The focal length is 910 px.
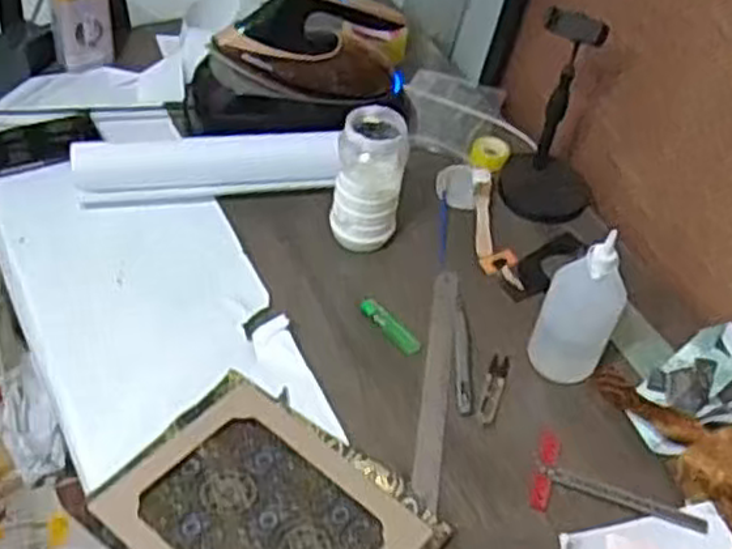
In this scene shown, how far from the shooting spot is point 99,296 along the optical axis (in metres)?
1.012

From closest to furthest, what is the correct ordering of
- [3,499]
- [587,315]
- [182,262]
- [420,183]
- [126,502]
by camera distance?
[126,502] < [587,315] < [182,262] < [420,183] < [3,499]

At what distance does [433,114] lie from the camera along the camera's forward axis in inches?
49.94

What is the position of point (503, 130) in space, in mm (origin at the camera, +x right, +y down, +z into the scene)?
(196, -205, 1288)

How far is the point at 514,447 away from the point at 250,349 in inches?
11.65

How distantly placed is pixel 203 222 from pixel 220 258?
6.8cm

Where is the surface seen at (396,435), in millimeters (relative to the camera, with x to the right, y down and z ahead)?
(31, 165, 927)

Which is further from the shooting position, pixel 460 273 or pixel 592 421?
pixel 460 273

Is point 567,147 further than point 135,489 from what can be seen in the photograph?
Yes

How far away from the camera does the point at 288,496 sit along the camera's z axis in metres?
0.870

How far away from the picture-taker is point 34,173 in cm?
110.9

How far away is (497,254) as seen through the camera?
1123 mm

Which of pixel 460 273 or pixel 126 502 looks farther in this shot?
pixel 460 273

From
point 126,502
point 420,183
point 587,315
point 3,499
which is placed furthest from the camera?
point 3,499

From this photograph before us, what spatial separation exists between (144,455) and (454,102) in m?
0.696

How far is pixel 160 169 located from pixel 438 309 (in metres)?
0.396

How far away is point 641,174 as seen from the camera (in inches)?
45.73

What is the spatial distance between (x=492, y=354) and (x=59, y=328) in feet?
1.549

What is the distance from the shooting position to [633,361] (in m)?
1.032

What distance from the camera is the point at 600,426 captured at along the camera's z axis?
964 mm

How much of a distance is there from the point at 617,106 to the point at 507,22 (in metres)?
0.228

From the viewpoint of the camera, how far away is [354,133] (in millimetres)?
1002

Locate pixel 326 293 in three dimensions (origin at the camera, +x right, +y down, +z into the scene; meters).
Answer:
(-0.046, 0.022, 1.043)
